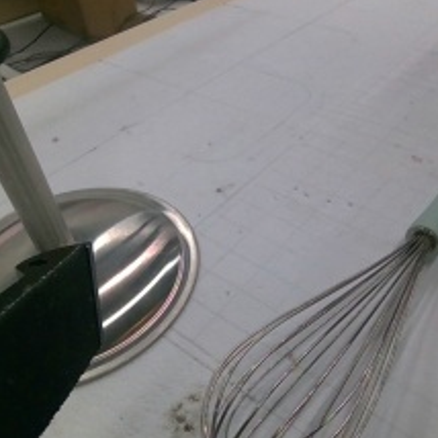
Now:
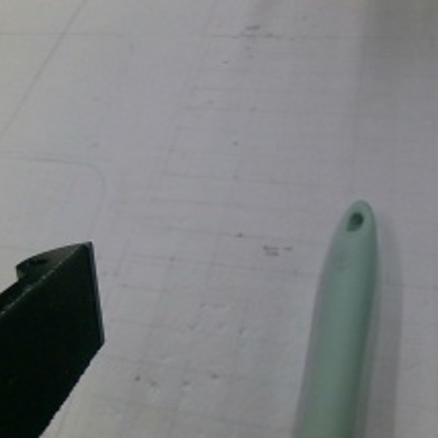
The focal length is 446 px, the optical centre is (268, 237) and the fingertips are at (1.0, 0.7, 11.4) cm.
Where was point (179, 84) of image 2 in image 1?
[381, 65]
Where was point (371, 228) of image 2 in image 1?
out of view
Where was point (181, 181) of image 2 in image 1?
[364, 109]
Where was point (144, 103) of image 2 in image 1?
[352, 67]
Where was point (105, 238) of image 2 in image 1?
[300, 120]
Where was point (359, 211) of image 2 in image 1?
out of view
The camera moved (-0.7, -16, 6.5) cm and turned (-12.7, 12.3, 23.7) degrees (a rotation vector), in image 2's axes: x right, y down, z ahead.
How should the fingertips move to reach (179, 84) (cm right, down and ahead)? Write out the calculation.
Same point in image 1: (381, 65)
Lens distortion: small
With the camera's turn undone = (381, 65) rotated by (12.7, -12.3, -23.7) degrees = (185, -71)
Shift in y = -71 - 84 = -155 px
Pixels from centre = -71 - 237 = -308 px
Depth = (focal length * move down - pixels from centre * move ahead) / shift = (446 * (-16) - (-308) * 6.5) / (-155) = (-7136 - (-2002)) / (-155) = -5134 / (-155) = 33.1 cm
Right of the camera = (x - centre x) * depth / focal length = (179 - 268) * 33.1 / 446 = -6.6 cm
Down from the camera = (y - centre y) * depth / focal length = (84 - 237) * 33.1 / 446 = -11.4 cm
From the fingertips = (right, down, depth) - fingertips = (-6.6, -11.4, 33.1) - (1.0, 0.7, 11.4) = (-7.6, -12.1, 21.7) cm
Is that point where the fingertips would close? no
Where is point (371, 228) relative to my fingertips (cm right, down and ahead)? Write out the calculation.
Same point in image 1: out of view, so can't triangulate
Estimated depth ~ 23.0 cm
Right of the camera = (x - centre x) * depth / focal length = (371 - 268) * 23.0 / 446 = 5.3 cm
Down from the camera = (y - centre y) * depth / focal length = (228 - 237) * 23.0 / 446 = -0.5 cm
From the fingertips = (right, down, depth) - fingertips = (5.3, -0.5, 23.0) - (1.0, 0.7, 11.4) = (4.3, -1.2, 11.6) cm
Is that point where the fingertips would close? no
